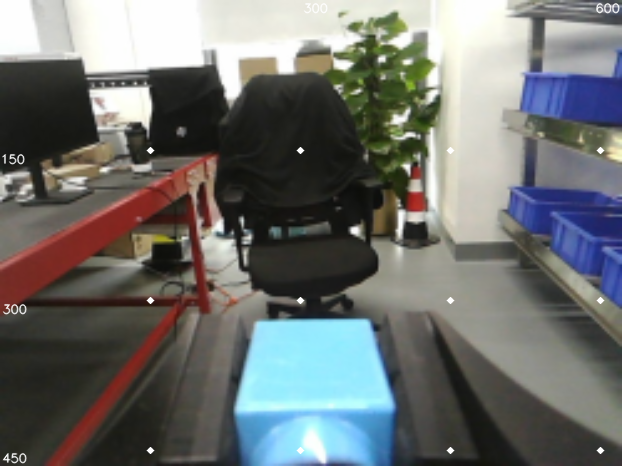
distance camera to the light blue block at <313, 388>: 0.08 meters
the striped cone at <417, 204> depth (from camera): 2.96 meters
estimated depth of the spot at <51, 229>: 1.34 meters
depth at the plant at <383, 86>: 2.87 meters
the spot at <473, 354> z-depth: 0.09 meters
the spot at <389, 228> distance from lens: 3.15 meters
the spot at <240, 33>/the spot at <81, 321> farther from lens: the spot at <240, 33>
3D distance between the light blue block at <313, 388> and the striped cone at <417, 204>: 2.95 meters
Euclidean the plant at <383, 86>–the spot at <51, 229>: 2.08 meters
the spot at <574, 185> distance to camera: 2.51 meters
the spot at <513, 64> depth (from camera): 2.37 meters
